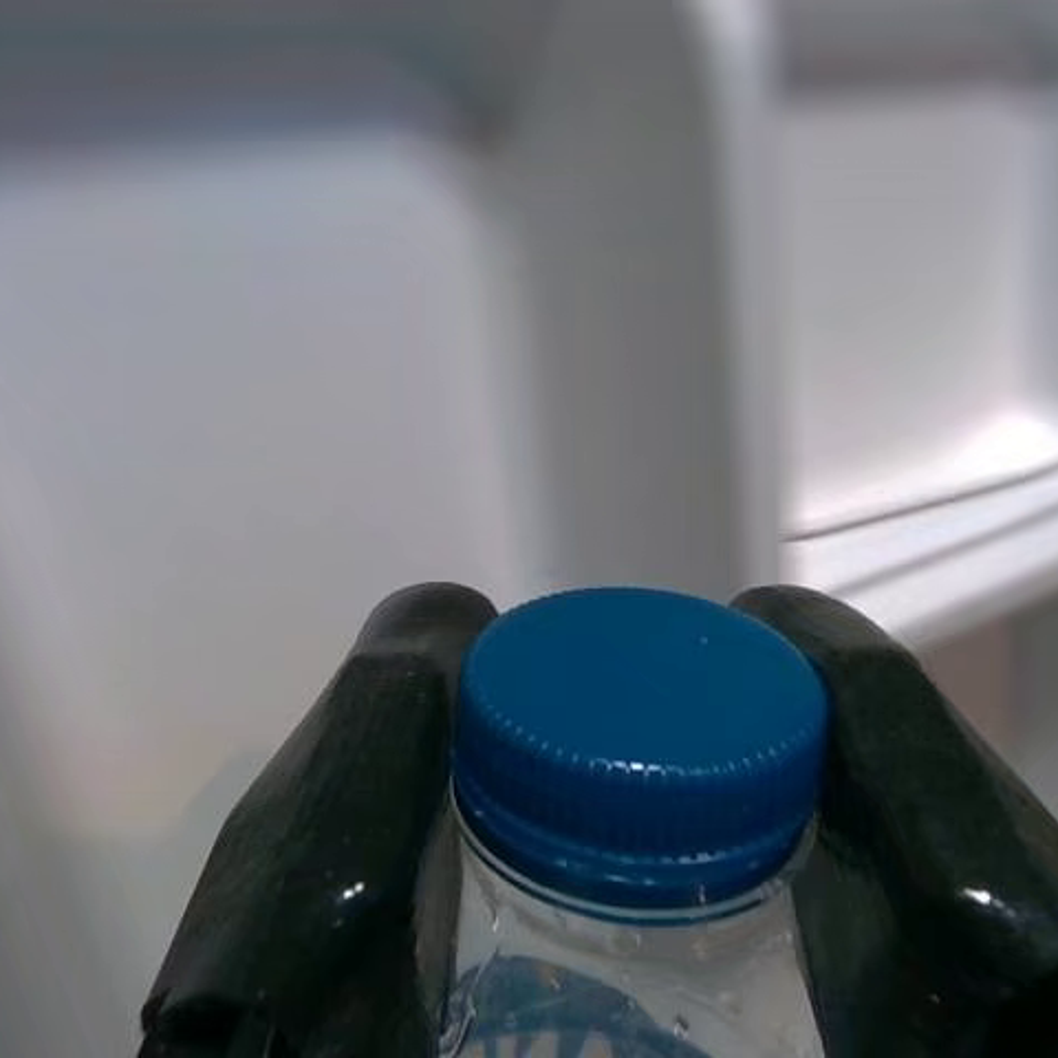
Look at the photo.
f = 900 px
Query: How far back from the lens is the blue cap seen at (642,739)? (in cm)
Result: Roughly 6 cm.
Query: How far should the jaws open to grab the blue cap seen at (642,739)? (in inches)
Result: Around 1 in across.
